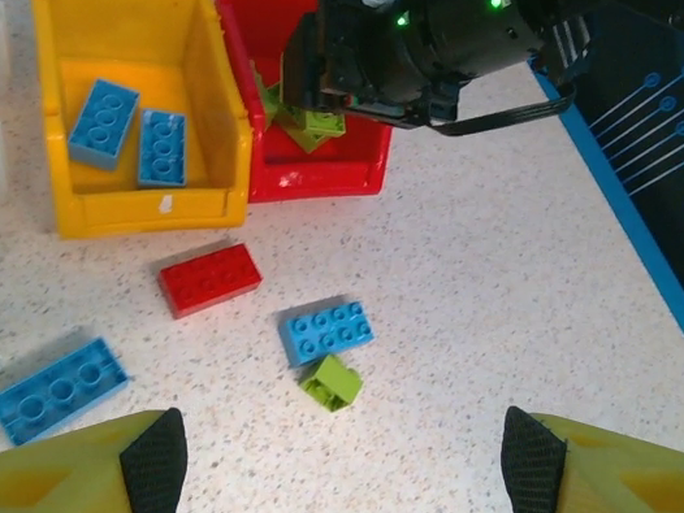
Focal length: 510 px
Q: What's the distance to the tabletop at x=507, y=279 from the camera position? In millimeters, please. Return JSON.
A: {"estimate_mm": 494}
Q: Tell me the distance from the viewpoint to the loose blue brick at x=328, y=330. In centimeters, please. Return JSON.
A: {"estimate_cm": 36.6}
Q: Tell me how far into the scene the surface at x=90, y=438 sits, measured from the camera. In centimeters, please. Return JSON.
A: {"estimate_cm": 7.7}
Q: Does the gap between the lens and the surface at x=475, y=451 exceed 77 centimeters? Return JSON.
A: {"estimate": false}
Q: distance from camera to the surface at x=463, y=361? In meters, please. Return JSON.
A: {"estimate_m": 0.429}
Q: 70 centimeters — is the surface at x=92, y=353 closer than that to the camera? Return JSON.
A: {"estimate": true}
